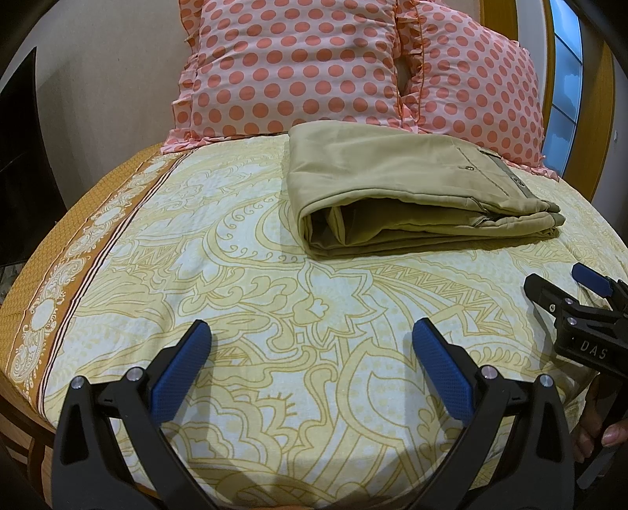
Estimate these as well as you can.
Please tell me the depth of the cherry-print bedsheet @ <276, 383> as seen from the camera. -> I can't tell, because I don't see any cherry-print bedsheet.
At which pixel can you see the yellow patterned bedsheet, and how far away, in mm? -> <243, 297>, 123 mm
From the camera, how far is the spot at <462, 135>? -> About 385 mm
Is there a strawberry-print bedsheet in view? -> No
What's the extra depth of the spot at <111, 335> beyond the spot at <355, 430>? -> About 21 mm
